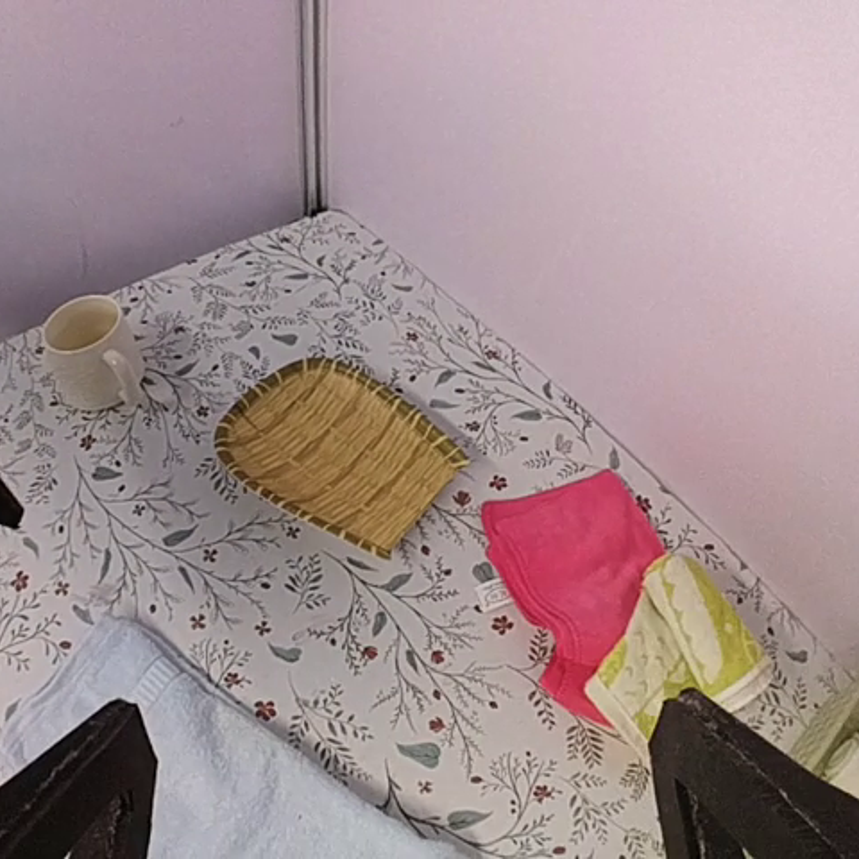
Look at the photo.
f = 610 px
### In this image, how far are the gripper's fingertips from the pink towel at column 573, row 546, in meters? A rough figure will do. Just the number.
0.44

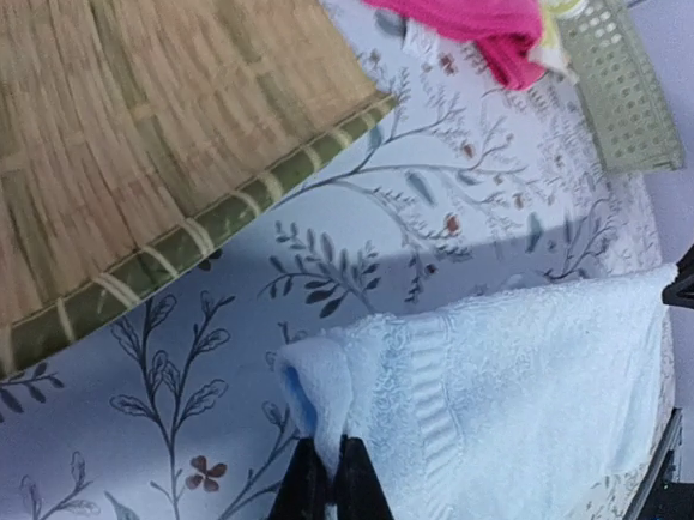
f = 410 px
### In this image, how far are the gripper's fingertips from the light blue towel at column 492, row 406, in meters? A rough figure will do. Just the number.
0.10

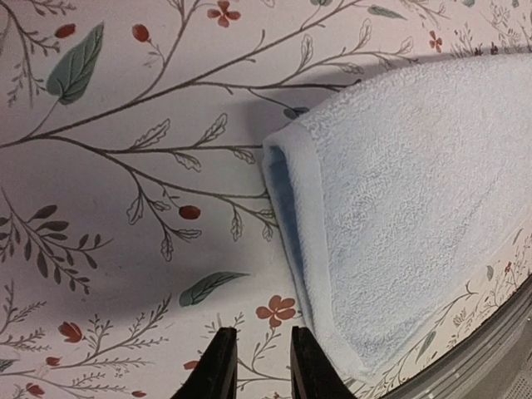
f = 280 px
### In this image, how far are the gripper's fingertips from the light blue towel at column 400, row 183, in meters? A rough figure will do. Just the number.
0.10

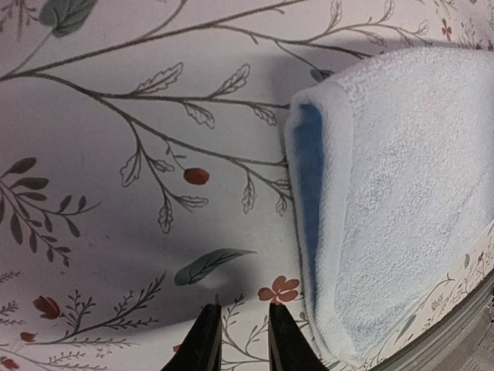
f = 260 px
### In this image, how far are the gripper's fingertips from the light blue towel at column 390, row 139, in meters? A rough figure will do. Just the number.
0.10

